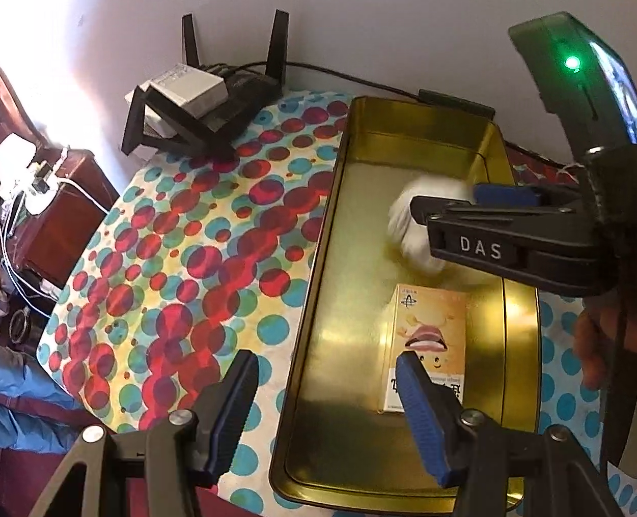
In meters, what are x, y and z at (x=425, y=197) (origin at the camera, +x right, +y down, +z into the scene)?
(0.069, -0.040, 0.191)

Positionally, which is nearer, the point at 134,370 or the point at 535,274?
the point at 535,274

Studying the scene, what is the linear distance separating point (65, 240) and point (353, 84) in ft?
2.776

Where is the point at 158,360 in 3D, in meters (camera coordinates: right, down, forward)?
(-0.129, 0.080, 0.217)

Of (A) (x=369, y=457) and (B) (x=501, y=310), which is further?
(B) (x=501, y=310)

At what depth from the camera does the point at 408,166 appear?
297 mm

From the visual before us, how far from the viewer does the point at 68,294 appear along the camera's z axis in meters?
0.247

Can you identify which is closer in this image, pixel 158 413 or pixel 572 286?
pixel 572 286

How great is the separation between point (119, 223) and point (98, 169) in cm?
67.8

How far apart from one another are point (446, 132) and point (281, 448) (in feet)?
1.053

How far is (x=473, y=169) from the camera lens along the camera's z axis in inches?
11.58

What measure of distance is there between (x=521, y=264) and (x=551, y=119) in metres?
0.335

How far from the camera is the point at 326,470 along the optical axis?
173 millimetres

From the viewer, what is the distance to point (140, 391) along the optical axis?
8.04 inches

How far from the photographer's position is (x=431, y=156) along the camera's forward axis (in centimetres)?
30.2

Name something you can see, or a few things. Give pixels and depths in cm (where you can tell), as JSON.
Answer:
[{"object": "black router", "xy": [242, 107], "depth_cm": 32.0}, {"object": "cloth", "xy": [405, 211]}, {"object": "gold tin tray", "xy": [331, 247]}, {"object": "orange carton", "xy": [425, 339], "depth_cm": 18.3}]

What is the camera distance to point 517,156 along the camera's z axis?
311mm

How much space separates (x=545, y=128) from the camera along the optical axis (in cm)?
29.6
